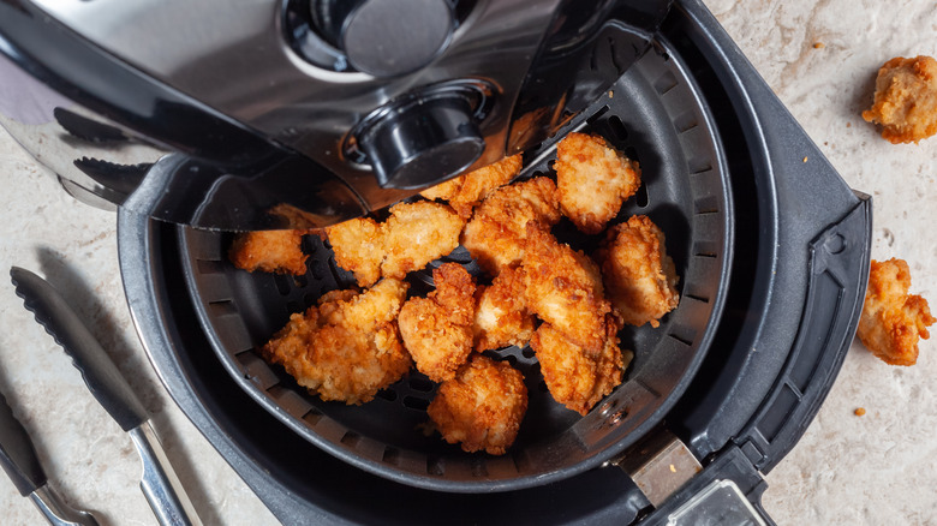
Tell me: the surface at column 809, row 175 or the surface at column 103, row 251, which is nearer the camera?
The surface at column 809, row 175
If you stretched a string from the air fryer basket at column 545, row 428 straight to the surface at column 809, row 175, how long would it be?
14.6cm
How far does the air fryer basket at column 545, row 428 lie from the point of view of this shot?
39.9cm
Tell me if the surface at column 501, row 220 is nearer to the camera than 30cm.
No
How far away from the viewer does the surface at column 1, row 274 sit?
41.9cm
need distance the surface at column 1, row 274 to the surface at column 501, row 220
22.1cm
